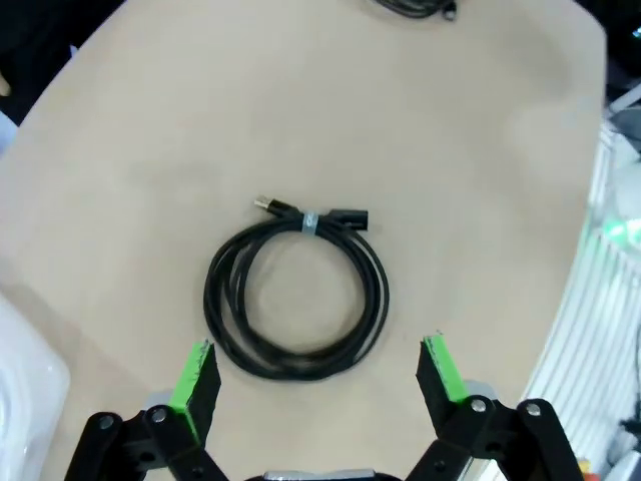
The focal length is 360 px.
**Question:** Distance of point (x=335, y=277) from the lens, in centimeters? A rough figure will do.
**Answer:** Estimated at 29 cm.

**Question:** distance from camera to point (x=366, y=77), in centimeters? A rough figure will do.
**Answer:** 33 cm or so.

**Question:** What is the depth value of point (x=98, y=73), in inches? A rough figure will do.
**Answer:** Estimated at 12 in.

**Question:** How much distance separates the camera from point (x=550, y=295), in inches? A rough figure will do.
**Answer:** Somewhere near 12 in.

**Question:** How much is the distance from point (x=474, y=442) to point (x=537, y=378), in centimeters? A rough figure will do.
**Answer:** I get 48 cm.

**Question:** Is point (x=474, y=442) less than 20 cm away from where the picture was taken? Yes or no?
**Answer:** yes

